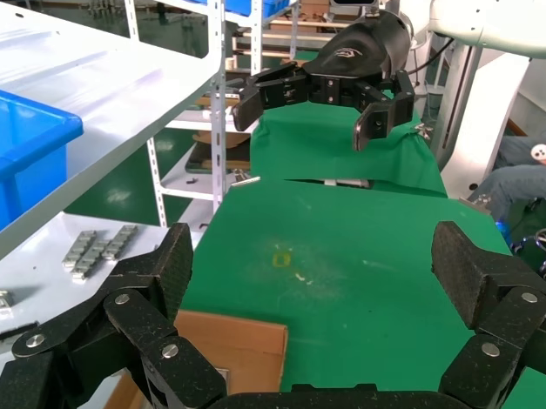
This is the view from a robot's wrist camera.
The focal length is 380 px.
Which is nearer in depth, pixel column 470, row 166 or pixel column 404, row 216?

pixel column 404, row 216

What distance separates pixel column 485, row 63 from pixel column 404, row 216 (inches)?

49.1

How much distance separates the camera from pixel column 281, row 366 (inches)?

19.1

Estimate how far pixel column 281, row 366 lies from pixel column 434, row 317 in the physical scene. Use inches.

10.4

